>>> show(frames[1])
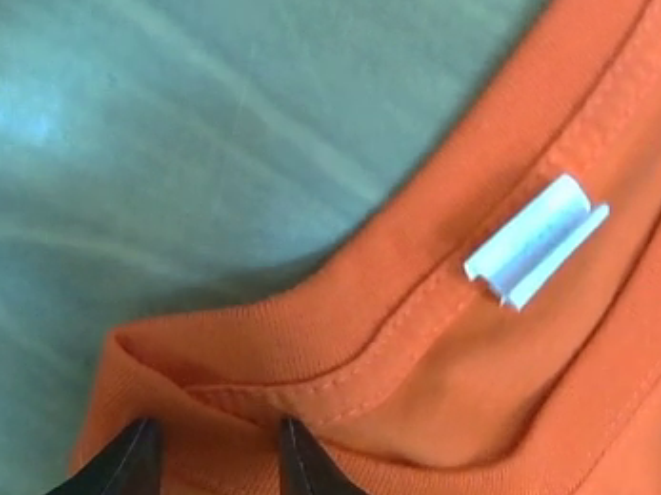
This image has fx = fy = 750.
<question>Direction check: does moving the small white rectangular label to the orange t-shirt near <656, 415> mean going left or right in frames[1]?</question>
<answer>right</answer>
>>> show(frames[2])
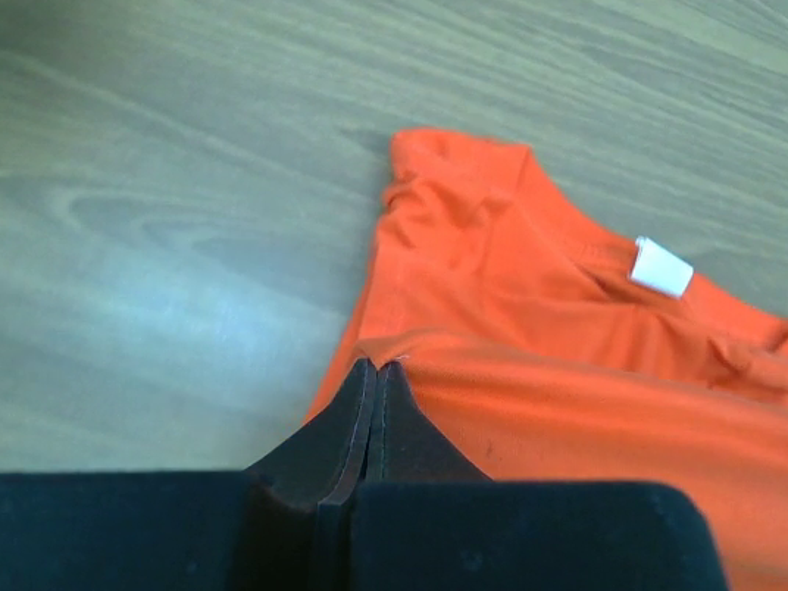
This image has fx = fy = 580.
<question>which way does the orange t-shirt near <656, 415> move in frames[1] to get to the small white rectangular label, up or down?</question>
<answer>up</answer>
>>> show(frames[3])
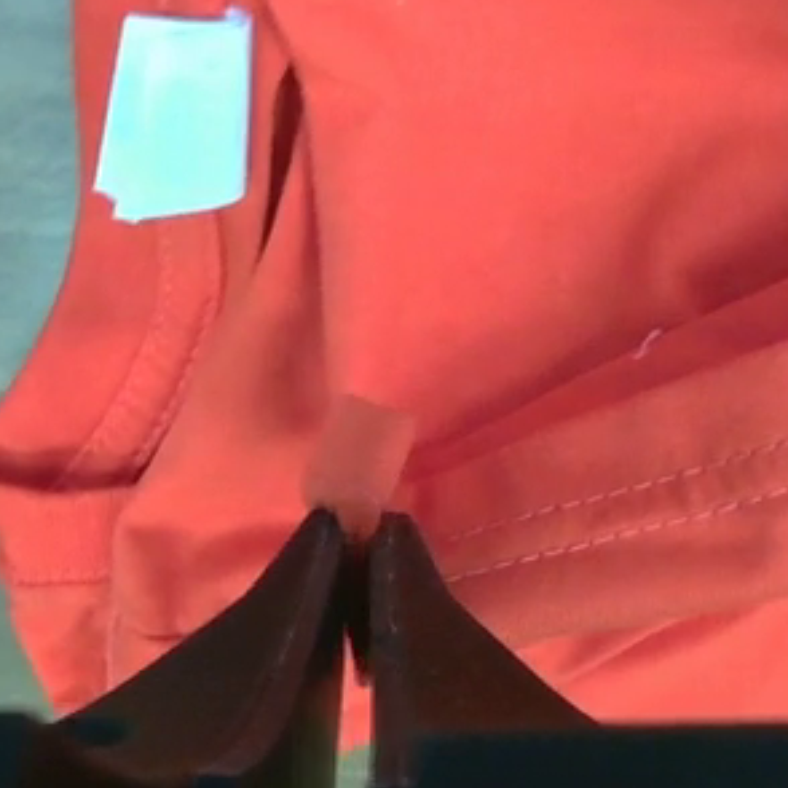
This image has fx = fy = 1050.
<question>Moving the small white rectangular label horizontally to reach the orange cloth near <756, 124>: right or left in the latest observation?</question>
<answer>right</answer>
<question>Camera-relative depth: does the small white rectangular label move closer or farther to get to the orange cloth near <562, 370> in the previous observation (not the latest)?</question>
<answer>closer</answer>
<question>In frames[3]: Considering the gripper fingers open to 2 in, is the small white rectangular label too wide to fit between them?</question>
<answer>No.</answer>
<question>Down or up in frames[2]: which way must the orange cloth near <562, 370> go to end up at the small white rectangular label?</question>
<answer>up</answer>
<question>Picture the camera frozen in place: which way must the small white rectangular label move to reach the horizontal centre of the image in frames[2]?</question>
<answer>left</answer>
